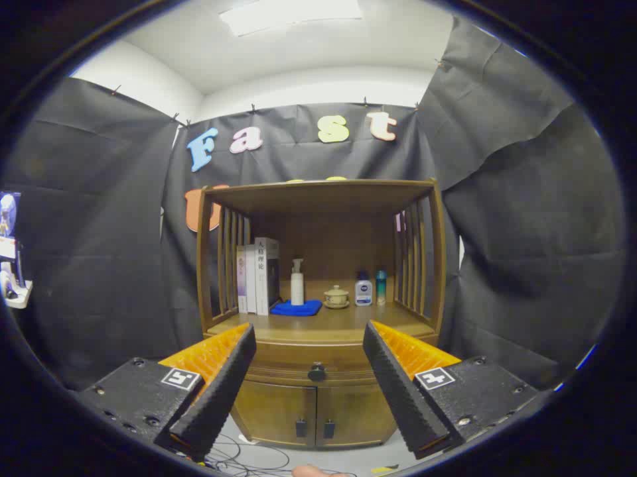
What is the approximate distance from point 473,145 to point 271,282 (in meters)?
1.184

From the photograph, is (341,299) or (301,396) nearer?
(301,396)

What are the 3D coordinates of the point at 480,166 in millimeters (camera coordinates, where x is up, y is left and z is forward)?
(397, -777, 734)

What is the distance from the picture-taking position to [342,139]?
1253 mm

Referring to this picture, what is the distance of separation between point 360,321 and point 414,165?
1.152 metres

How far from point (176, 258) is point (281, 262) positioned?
0.810 metres

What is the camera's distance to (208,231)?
473mm

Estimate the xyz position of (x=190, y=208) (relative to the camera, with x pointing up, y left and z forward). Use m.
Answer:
(0.218, 0.793, 1.139)

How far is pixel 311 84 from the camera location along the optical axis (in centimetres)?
166.4

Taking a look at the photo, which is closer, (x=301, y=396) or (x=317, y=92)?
(x=301, y=396)

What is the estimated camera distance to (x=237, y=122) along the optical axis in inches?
51.48

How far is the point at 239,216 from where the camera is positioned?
690 mm

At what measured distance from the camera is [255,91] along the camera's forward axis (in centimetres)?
179.4

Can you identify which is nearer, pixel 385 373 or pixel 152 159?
pixel 385 373

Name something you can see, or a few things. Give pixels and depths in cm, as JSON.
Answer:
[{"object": "closed brown wooden drawer", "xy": [307, 361], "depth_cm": 39.3}]

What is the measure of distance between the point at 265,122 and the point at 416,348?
1647 mm

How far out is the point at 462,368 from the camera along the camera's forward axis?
6.1 cm

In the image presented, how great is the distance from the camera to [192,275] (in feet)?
3.595
